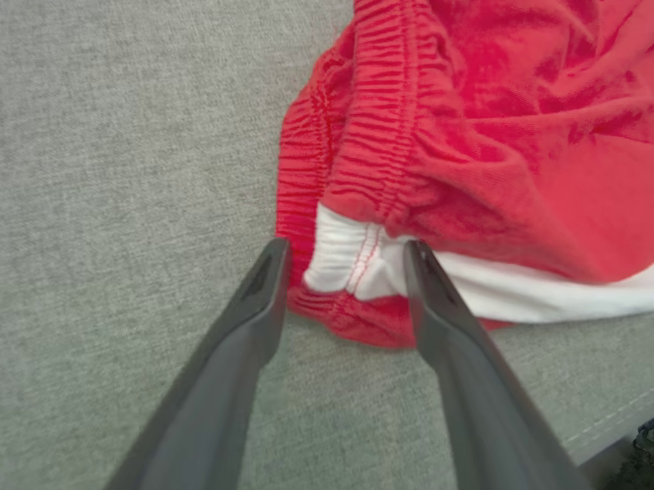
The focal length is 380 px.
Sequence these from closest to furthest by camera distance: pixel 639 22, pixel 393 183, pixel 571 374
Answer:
1. pixel 393 183
2. pixel 571 374
3. pixel 639 22

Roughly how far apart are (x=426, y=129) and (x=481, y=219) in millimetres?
27

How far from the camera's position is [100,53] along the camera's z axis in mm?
127

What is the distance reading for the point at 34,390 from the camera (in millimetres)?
98

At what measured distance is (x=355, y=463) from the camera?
111mm

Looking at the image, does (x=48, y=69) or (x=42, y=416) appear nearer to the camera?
(x=42, y=416)

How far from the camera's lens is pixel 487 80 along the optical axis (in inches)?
4.95

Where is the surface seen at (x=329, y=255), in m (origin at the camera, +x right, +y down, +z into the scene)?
(0.001, 0.003, 0.097)

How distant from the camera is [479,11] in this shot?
0.410ft

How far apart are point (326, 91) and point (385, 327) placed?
73 millimetres

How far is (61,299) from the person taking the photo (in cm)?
10.4

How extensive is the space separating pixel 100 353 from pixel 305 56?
0.120 metres

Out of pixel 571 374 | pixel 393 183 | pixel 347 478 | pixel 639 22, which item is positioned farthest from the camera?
pixel 639 22

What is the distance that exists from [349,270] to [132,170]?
7.5cm

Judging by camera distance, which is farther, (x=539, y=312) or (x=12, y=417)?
(x=539, y=312)

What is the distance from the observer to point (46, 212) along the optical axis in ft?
0.357

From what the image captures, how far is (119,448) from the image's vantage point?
99 mm

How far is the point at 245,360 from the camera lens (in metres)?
0.074

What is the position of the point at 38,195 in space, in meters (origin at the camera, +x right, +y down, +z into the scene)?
(-0.084, -0.015, 0.110)

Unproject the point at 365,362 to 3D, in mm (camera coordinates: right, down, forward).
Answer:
(12, 36, 117)

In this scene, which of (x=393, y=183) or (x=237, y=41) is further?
(x=237, y=41)

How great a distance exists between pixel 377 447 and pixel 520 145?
10.6cm

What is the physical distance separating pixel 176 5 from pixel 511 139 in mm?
133
